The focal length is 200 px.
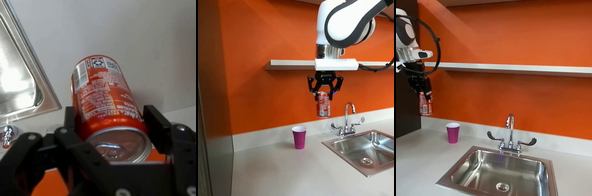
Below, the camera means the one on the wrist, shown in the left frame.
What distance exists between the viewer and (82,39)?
0.471 meters

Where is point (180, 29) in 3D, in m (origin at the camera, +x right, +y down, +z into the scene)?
(0.187, -0.158, 0.491)

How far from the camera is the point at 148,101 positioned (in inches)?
24.47

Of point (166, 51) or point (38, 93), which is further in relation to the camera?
point (38, 93)

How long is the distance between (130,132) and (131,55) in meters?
0.402

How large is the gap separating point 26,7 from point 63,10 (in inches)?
3.05

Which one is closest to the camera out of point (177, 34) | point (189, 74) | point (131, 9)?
point (131, 9)

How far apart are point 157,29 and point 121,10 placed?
99mm

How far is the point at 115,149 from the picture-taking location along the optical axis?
0.490ft

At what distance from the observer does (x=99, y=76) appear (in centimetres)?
17.5

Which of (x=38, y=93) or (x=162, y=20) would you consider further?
(x=38, y=93)

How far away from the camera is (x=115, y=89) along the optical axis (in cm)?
16.4

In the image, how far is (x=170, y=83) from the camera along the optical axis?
1.932ft

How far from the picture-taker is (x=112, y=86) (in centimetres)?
16.6

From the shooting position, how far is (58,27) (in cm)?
44.4

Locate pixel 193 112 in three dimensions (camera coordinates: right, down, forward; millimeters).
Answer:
(281, 44, 641)

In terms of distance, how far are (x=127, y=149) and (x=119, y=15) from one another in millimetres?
368

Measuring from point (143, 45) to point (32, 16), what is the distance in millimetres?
267

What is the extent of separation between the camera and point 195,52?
53.7 centimetres

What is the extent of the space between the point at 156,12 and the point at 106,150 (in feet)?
1.306

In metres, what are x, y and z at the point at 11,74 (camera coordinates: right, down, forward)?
(-0.268, -0.074, 0.597)

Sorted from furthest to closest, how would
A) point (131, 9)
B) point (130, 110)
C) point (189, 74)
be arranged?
point (189, 74) → point (131, 9) → point (130, 110)
